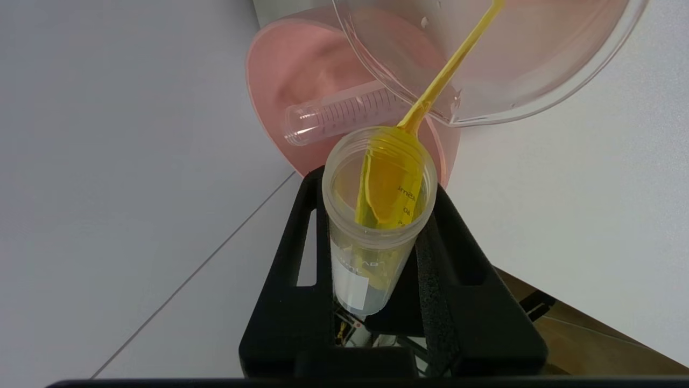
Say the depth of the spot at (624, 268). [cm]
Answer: 24.9 cm
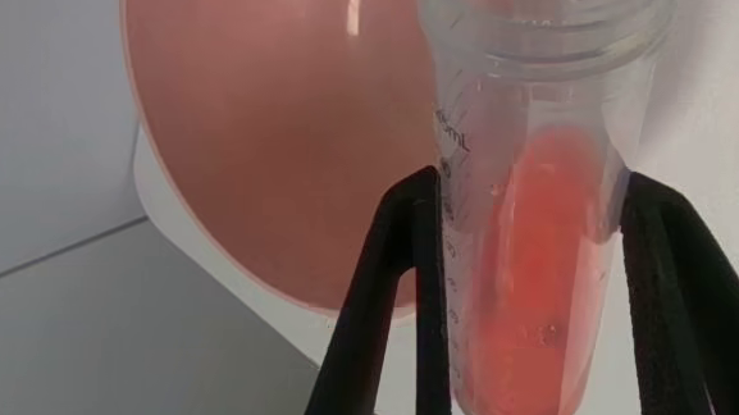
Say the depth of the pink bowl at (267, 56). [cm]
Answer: 30.2 cm
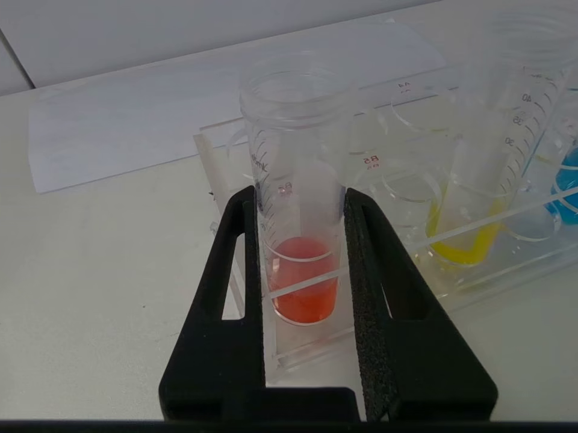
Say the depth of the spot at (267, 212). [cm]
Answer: 11.9 cm
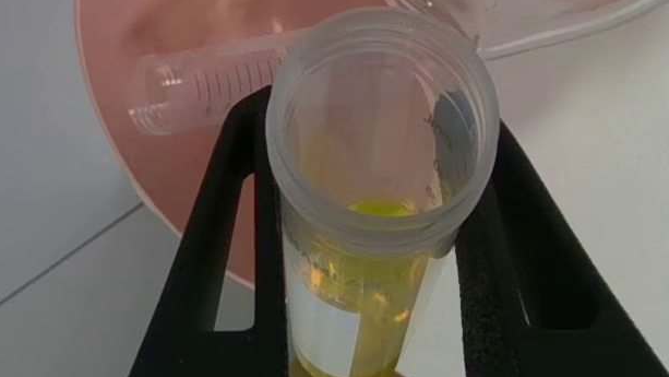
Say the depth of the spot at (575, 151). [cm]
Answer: 25.0 cm
